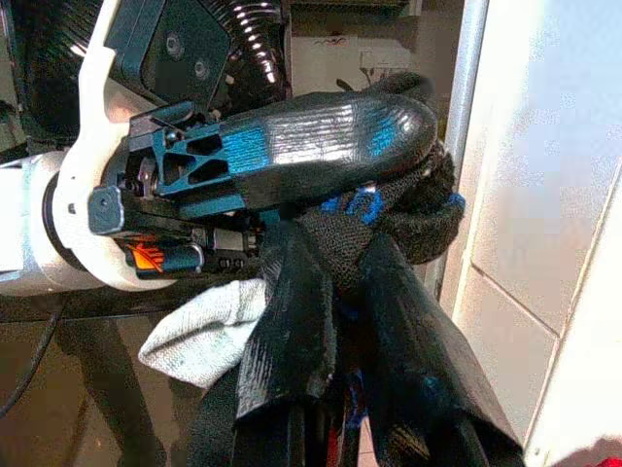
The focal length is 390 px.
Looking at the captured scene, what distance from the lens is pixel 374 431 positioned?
6.4cm

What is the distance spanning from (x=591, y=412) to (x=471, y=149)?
8.62 inches

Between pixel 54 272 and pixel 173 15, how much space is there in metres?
0.103

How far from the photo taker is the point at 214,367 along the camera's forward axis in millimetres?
103

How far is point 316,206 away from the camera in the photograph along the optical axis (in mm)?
99

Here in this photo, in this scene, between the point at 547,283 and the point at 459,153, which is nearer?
the point at 547,283

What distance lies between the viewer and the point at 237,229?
0.135 m

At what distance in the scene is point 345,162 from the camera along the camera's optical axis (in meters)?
0.091

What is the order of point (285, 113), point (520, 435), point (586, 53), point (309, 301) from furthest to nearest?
point (520, 435) → point (586, 53) → point (285, 113) → point (309, 301)

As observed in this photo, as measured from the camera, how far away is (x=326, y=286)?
0.072 metres

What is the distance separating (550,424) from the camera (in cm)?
28.2

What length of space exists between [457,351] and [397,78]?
73 millimetres

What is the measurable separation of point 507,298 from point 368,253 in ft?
0.920

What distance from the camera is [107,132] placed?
13.0cm

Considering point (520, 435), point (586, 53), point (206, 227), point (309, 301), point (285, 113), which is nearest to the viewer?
point (309, 301)

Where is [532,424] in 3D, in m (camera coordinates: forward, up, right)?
(0.298, -0.150, 0.172)

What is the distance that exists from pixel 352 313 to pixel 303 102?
51 millimetres

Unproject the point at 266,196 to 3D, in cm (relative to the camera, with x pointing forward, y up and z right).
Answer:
(9.7, 0.8, -1.0)

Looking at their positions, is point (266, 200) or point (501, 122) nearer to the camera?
point (266, 200)

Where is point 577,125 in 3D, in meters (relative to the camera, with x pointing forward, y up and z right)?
(0.245, 0.064, 0.170)

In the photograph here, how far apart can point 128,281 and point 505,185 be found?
29.1cm

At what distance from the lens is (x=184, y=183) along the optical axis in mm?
105

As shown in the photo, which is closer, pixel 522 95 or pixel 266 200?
pixel 266 200
